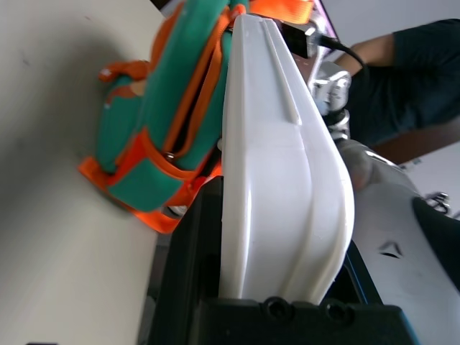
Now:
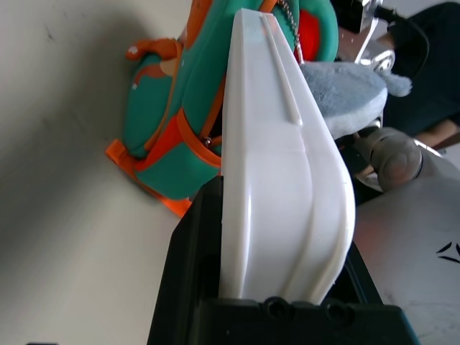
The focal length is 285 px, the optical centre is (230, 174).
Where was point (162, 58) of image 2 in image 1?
[133, 79]
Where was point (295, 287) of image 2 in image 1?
on the gripper
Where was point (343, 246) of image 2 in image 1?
on the gripper
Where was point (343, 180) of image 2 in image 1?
on the gripper
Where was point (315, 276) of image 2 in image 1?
on the gripper
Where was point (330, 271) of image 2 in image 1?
on the gripper
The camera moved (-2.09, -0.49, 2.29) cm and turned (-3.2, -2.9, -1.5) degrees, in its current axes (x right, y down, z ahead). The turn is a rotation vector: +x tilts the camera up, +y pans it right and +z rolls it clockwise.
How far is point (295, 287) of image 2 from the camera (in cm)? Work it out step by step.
Match in image 1: it moves with the camera, so can't triangulate
Depth by eye ≈ 7.4 cm
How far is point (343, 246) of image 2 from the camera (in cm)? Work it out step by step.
Match in image 1: it moves with the camera, so can't triangulate
Depth by eye ≈ 7.0 cm
